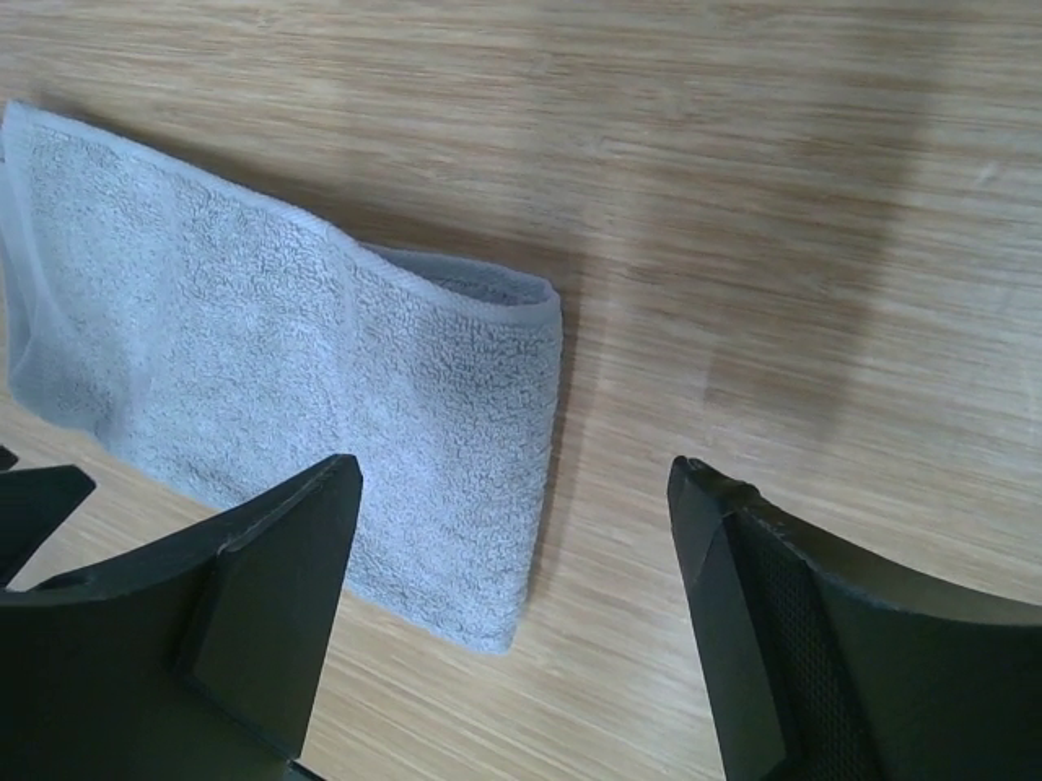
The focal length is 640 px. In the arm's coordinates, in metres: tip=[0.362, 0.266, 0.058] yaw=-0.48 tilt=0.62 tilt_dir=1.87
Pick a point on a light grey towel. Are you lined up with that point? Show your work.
Light grey towel: pixel (197, 324)
Going straight down, the gripper lands at: (579, 396)
Error right in the picture ≈ -0.141 m
Error up in the picture ≈ 0.004 m
Picture right, in the arm's axes = (cos(yaw), sin(yaw)) = (cos(-0.48), sin(-0.48)) = (0.887, -0.462)
Picture up, in the arm's axes = (-sin(yaw), cos(yaw)) = (0.462, 0.887)
Move = error right * picture right + error up * picture up = -0.141 * (0.887, -0.462) + 0.004 * (0.462, 0.887) = (-0.123, 0.069) m
Target = tip + move = (0.362, 0.266) + (-0.123, 0.069) = (0.239, 0.335) m
Length of the move = sqrt((-0.123)^2 + 0.069^2) = 0.141 m
Lined up (within 0.02 m)? 0.141 >= 0.02, so no
